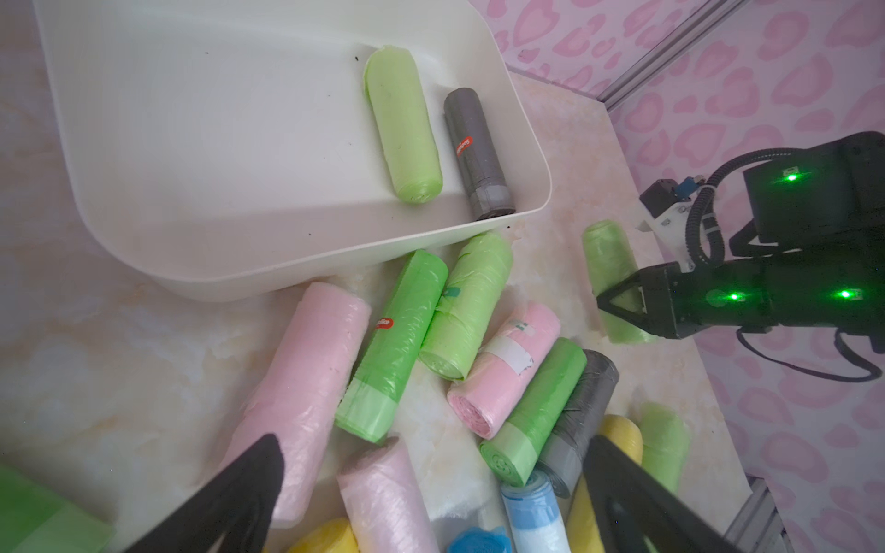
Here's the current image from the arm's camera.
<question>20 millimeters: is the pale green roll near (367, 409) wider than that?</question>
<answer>yes</answer>
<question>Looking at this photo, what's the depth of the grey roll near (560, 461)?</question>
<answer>It's roughly 27.9 centimeters from the lens.</answer>
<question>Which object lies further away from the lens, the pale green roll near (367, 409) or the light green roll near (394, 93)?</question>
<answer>the light green roll</answer>
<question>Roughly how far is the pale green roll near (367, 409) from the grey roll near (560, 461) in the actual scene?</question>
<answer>The distance is about 18.7 centimeters.</answer>
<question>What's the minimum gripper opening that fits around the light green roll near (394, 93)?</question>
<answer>The light green roll near (394, 93): about 5.0 centimeters.</answer>
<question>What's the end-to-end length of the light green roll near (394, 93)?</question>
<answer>Approximately 14.9 centimeters.</answer>
